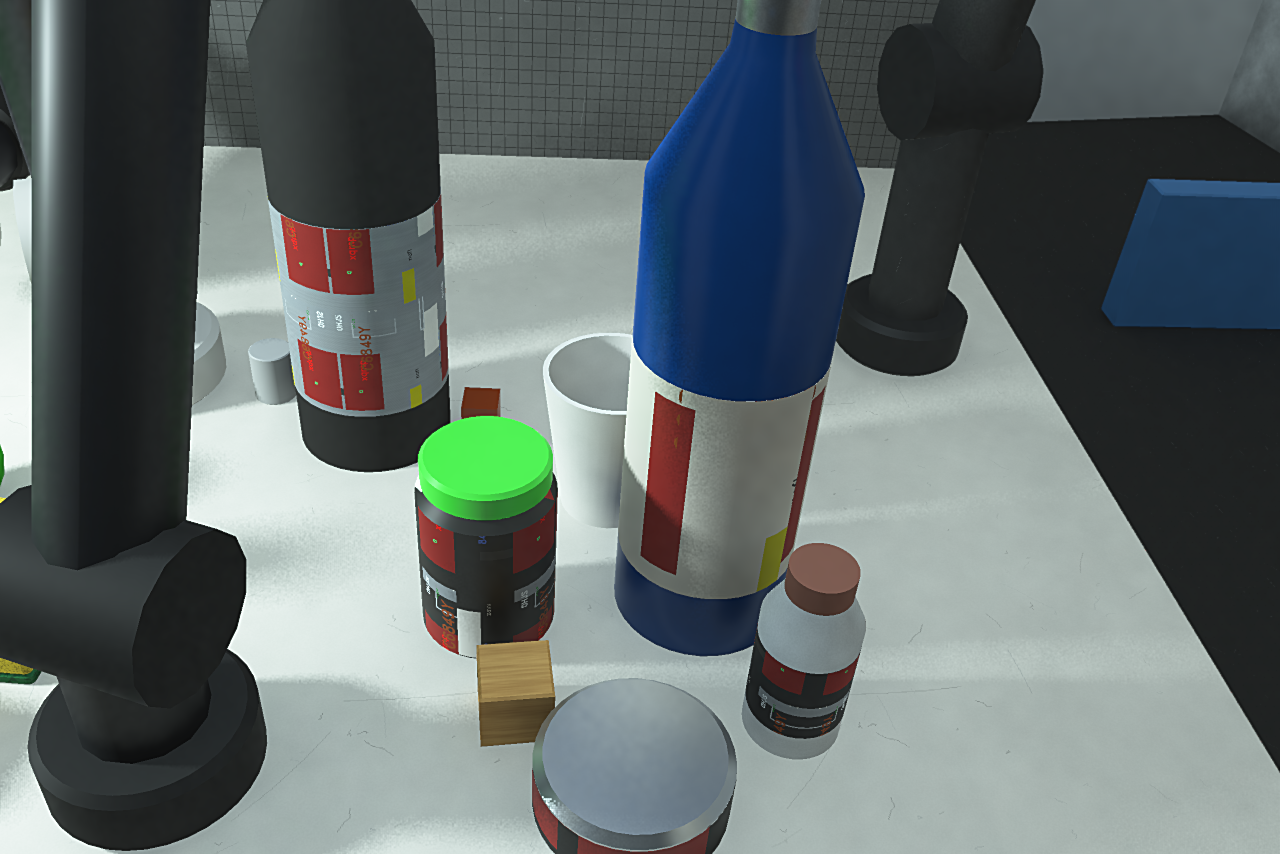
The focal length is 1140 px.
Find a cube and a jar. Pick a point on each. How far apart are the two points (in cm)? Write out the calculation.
Cube: at (513, 691), depth ≈ 49.5 cm
Jar: at (486, 533), depth ≈ 49.6 cm
Offset in the image plane ≈ 6.9 cm
Depth offset = 49.6 - 49.5 = 0.1 cm
Total distance = sqrt(offset in the image plane^2 + depth offset^2) = sqrt(6.9^2 + 0.1^2) = 6.9 cm
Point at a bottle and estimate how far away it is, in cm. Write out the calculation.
Position in the image: (733, 334)
Edge pixels: (634, 318), (836, 333)
Apparent size = sqrt((836 - 634)^2 + (333 - 318)^2) = 203 px
True size ≈ 8.3 cm
Distance = focal length * true size / apparent size = 1140 * 8.3 / 203 = 46.6 cm
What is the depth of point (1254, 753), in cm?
53.7
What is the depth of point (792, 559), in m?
0.478
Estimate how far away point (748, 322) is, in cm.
44.5
